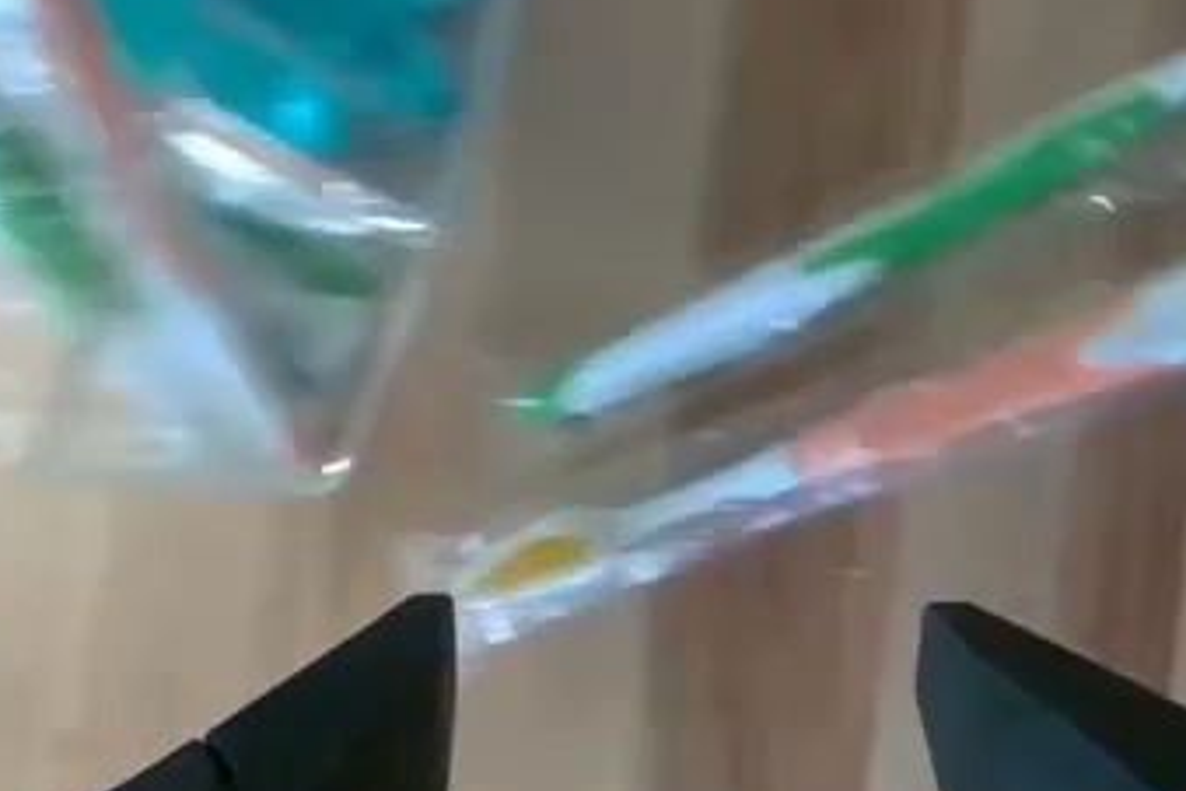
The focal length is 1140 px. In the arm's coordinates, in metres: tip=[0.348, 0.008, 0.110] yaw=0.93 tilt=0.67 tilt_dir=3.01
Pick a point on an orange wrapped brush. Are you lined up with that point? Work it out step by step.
Orange wrapped brush: pixel (1016, 383)
Where the gripper would land, going straight down: (842, 697)
Offset right in the picture: about 0.033 m
Offset up in the picture: about 0.051 m
Picture right, in the arm's axes = (cos(yaw), sin(yaw)) = (cos(0.93), sin(0.93)) = (0.598, 0.802)
Picture up, in the arm's axes = (-sin(yaw), cos(yaw)) = (-0.802, 0.598)
Move = offset right * picture right + offset up * picture up = 0.033 * (0.598, 0.802) + 0.051 * (-0.802, 0.598) = (-0.021, 0.057) m
New position = tip + move = (0.348, 0.008) + (-0.021, 0.057) = (0.327, 0.065) m
Distance to move = sqrt((-0.021)^2 + 0.057^2) = 0.061 m
Lined up (within 0.02 m)? 0.061 >= 0.02, so no
